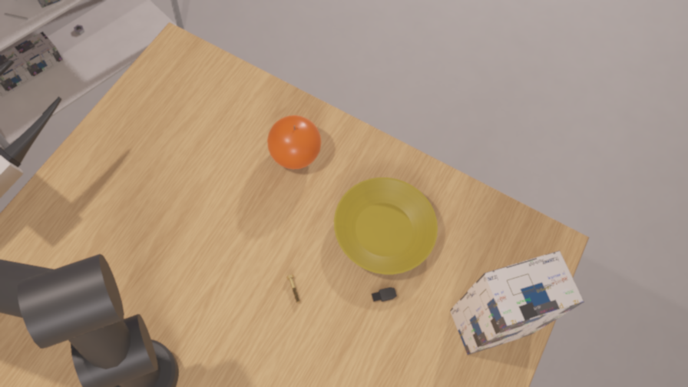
(1) What's the z-distance of the plug at (384, 294) from the camera (cm)? No need to be exact. Say it as you would aloud.
Solution: ninety centimetres
(2) how far away is the plate at (385, 226) from the camera in this shot
Use cm. No need to be exact. Say it as you would aloud.
Solution: ninety-four centimetres
(3) Estimate how far the box at (515, 302) lies from the plug at (384, 294) in the physical scene. Use cm. No need to be exact. Say it as you would aloud.
Solution: twenty-two centimetres
(4) How much distance separates the camera from the box at (515, 302) (cm)? No need to be exact. Say it as you would aloud.
Solution: seventy-three centimetres
